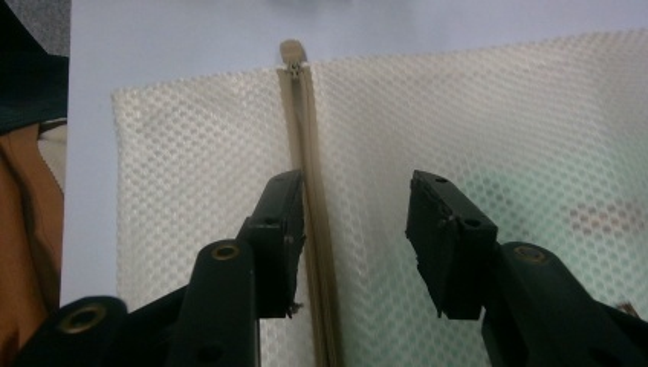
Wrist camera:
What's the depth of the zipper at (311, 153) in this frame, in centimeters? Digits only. 14.9
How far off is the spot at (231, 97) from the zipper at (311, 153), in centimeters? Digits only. 4.6
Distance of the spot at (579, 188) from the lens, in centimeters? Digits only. 14.4
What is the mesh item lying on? A pale, flat surface.
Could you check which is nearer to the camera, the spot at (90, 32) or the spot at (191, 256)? spot at (191, 256)
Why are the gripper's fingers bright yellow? They're black, not yellow.
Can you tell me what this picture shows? A black two-fingered gripper is held over a white mesh bag with a tan zipper, lying on a pale surface.
